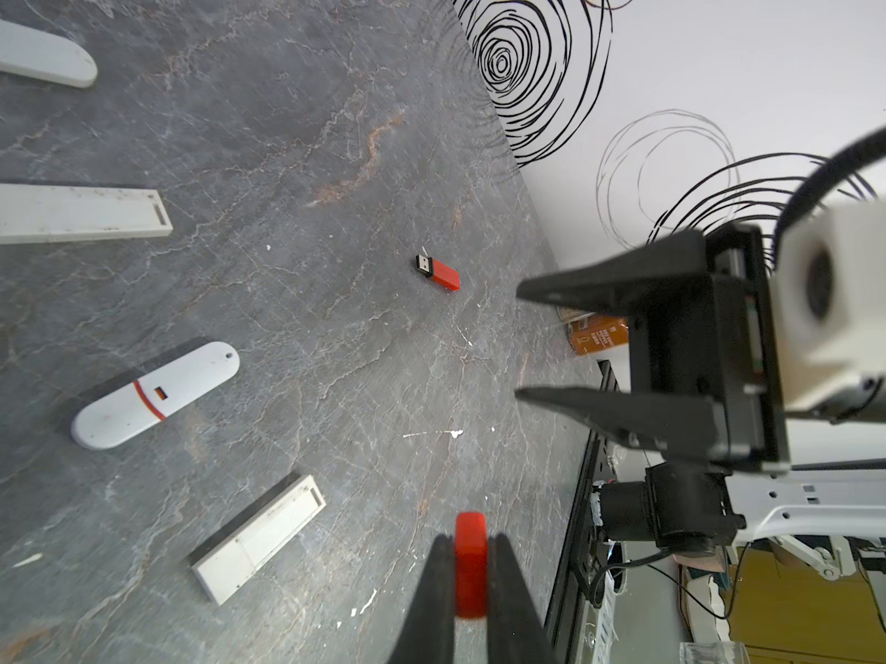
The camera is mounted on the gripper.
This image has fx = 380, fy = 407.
The side-to-side move that centers the gripper on the flat white stick is 6.0 inches to the left.
The forward offset of the red drive from the gripper's fingertips along the approach axis is 10.0 inches.
To reach the red drive, the hand has to go left.
From the end effector fingertips to the red cap it is 0.3 inches.
